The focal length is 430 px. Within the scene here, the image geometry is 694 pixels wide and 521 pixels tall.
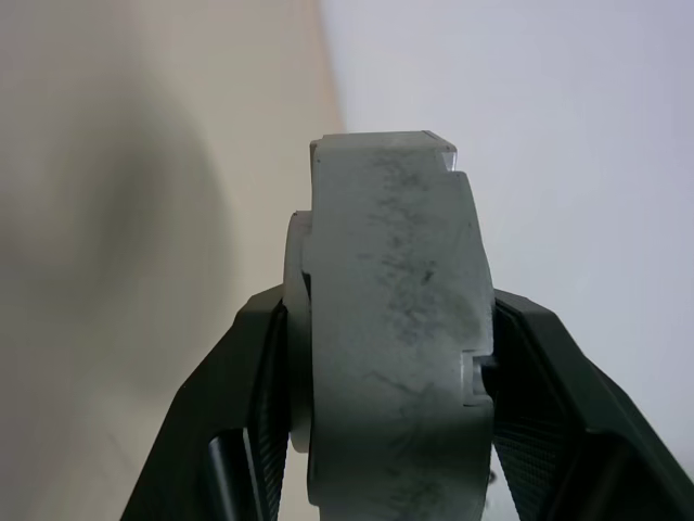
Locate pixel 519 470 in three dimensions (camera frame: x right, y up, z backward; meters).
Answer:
(0.030, -0.035, -0.073)

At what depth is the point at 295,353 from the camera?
7.6cm

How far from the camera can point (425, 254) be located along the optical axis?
0.073m

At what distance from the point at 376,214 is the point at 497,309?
0.028 m

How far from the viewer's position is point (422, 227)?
0.249 ft

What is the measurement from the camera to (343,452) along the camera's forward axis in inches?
2.67

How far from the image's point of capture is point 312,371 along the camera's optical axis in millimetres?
69

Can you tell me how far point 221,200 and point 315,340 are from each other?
0.153 m

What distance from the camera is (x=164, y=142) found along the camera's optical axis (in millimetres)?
160

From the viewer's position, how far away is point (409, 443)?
67mm

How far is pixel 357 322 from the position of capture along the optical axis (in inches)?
2.65

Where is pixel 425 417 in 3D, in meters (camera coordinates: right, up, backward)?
(0.012, -0.023, -0.066)

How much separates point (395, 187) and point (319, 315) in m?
0.029

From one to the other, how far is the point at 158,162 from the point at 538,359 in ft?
0.469

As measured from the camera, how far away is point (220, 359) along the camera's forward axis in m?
0.067

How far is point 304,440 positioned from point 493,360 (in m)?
0.037

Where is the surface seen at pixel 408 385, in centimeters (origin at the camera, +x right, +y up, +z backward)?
(1.0, -1.8, -6.5)

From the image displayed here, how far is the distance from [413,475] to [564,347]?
32 mm
